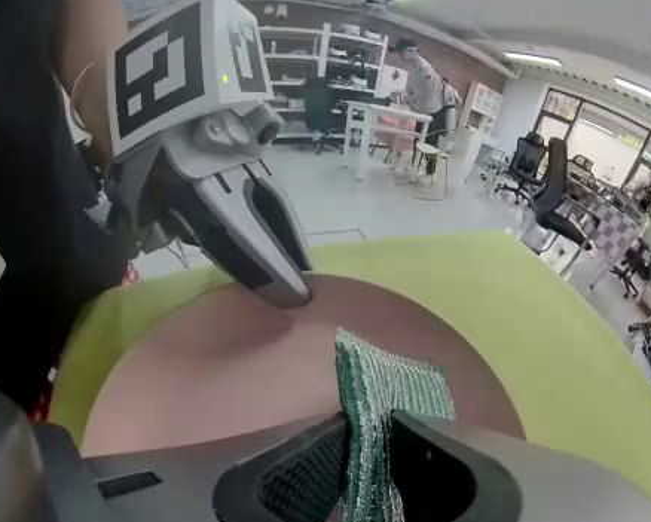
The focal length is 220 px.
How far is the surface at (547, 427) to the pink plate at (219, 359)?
Roughly 26.8 cm in a straight line.

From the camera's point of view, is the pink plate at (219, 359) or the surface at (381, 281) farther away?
The surface at (381, 281), it's more distant.

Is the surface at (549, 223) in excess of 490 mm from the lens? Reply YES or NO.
YES.

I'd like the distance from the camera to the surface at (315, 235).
Approximately 174.1 cm.

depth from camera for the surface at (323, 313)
Around 17.2 cm.

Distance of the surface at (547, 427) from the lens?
The camera is 9.1 cm from the surface at (547, 427).

